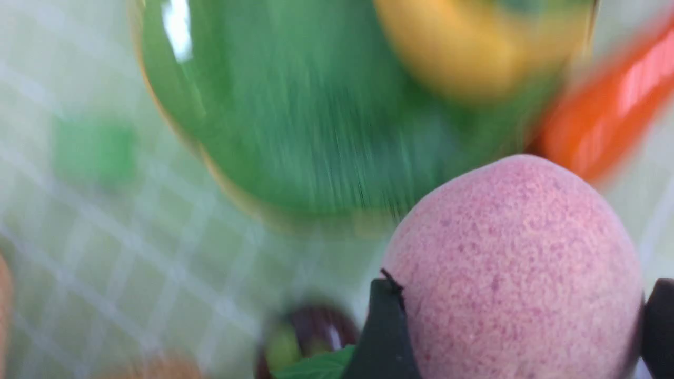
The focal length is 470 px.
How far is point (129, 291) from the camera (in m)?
0.336
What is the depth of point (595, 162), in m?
0.230
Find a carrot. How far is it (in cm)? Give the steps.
Location: (597, 120)
Edges: (595, 73), (648, 125)
Apparent span = √((648 - 595)² + (125 - 73)²) = 74 px
Actual span ≈ 3.6 cm
Distance from the camera = focal length × actual span / apparent span = 470 × 3.6 / 74 = 22.9 cm
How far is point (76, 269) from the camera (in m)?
0.350
